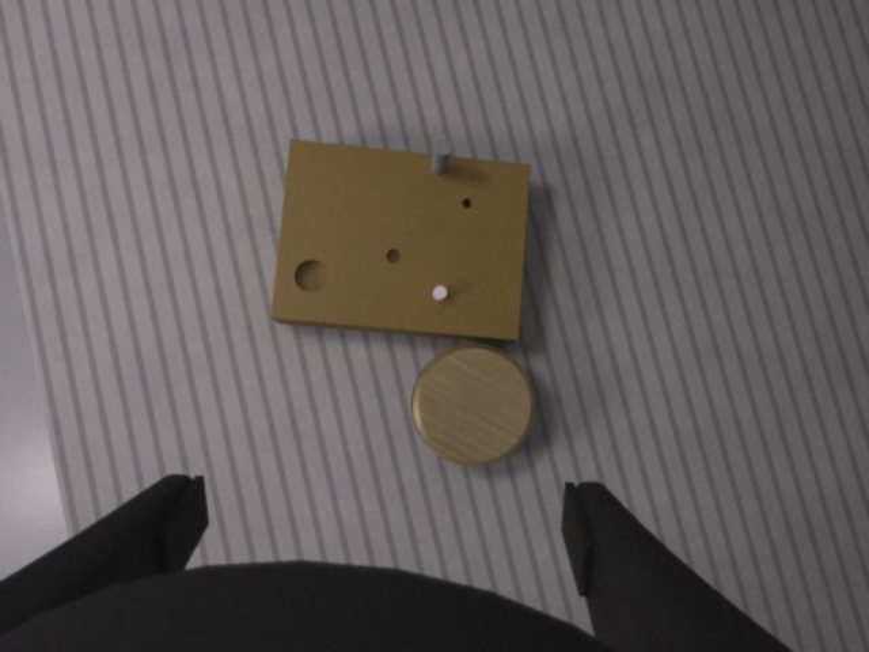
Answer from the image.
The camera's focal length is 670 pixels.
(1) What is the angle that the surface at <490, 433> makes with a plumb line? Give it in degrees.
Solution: 90 deg
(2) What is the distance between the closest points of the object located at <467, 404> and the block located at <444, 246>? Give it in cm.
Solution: 0.4 centimeters
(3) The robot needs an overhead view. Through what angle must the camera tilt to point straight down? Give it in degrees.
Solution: 7 deg
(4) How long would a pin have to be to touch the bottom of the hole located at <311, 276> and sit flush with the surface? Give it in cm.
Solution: 0.8 centimeters
